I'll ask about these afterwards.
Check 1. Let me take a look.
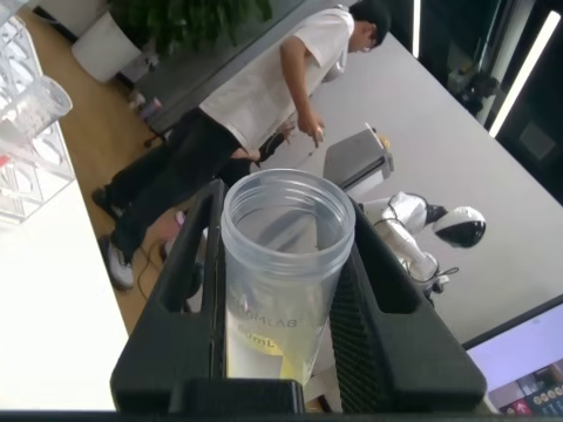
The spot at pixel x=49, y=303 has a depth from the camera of 30 centimeters.
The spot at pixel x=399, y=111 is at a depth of 328 centimeters.
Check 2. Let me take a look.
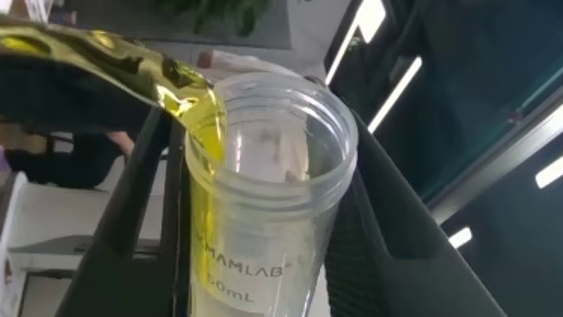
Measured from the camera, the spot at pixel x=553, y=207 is 388 centimeters away.
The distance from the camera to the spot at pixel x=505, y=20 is 412 centimeters.
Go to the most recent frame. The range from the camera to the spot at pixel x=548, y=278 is 391 centimeters.
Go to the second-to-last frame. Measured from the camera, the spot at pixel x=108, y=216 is 181 centimeters away.
